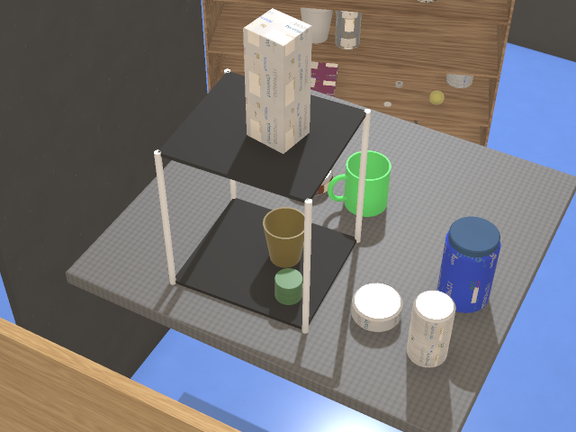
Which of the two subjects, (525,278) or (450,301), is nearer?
(450,301)

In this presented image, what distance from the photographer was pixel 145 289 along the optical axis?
1.685 metres

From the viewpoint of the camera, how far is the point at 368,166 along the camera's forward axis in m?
1.832

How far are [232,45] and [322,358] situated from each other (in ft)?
4.116

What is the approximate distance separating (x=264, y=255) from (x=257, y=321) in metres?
0.147

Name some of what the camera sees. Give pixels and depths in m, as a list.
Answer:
- cylinder [288,286]: 1.625 m
- can [430,328]: 1.494 m

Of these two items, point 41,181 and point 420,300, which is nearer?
point 420,300

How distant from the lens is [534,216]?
71.51 inches

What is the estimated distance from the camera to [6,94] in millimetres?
1622

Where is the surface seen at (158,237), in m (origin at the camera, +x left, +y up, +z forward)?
(0.237, -0.039, 1.775)

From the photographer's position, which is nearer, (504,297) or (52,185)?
(504,297)

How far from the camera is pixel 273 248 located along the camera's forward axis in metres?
1.679

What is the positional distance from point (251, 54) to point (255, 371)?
4.017 ft

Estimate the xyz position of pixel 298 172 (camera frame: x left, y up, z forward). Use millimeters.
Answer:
(-16, 65, 1453)

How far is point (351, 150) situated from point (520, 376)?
2.818 ft

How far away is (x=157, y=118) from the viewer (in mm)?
2107

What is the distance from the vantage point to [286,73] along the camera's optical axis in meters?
1.383

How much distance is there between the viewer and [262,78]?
4.632 ft
